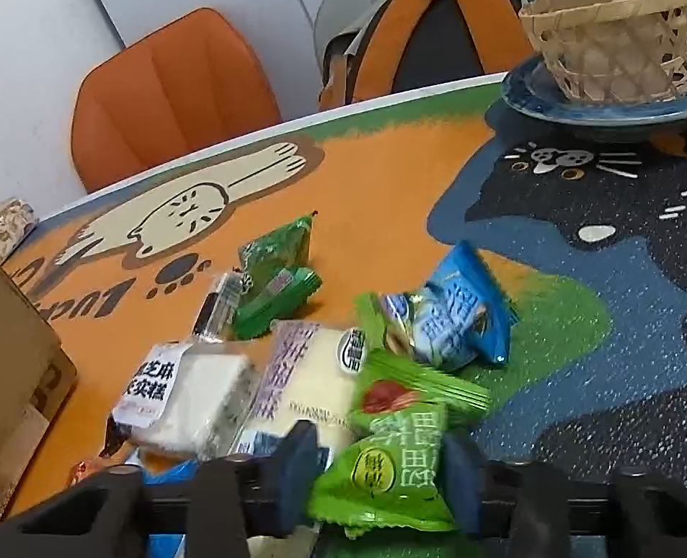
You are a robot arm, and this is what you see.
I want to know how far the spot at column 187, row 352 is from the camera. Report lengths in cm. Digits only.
23.2
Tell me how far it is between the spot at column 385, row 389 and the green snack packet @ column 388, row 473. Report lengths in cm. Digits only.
3.8
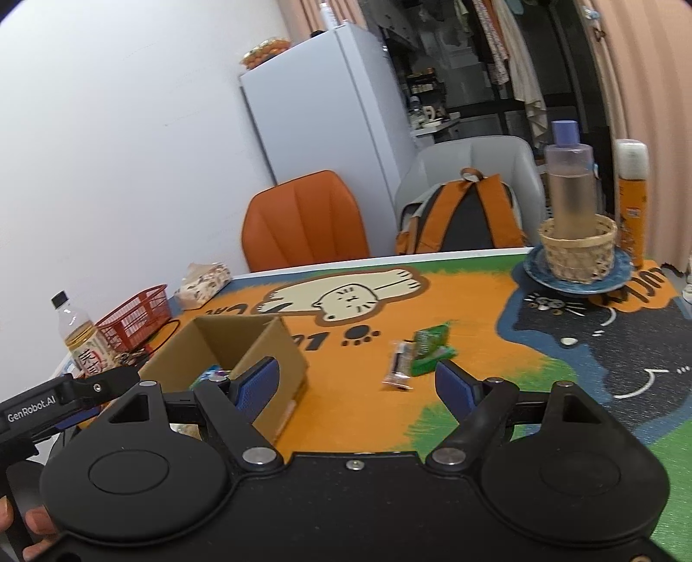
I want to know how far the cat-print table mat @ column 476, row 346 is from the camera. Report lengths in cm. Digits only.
34.7
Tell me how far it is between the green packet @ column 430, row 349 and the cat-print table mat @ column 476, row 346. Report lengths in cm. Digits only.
6.2
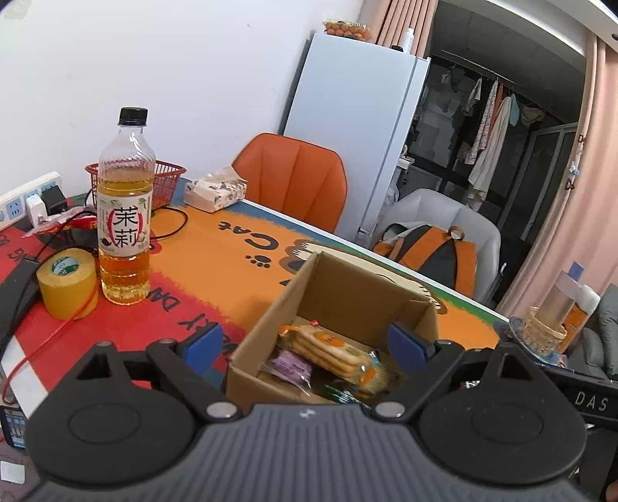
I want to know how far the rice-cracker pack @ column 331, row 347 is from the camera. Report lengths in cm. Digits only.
26.8
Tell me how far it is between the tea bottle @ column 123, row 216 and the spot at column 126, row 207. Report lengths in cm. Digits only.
0.9
